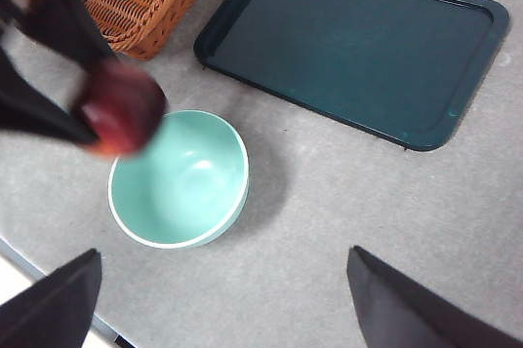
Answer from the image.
Sliding the camera sideways to centre the plum, which way should it move, left or right? Return JSON. Answer: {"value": "left"}
Assuming x increases rightward, does the bowl at (x=179, y=182) have a larger x-coordinate than the image's centre pixel? Return JSON. Answer: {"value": "no"}
From the wrist camera's view, which side of the plum faces toward the gripper: left or right? Return JSON. Answer: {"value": "right"}
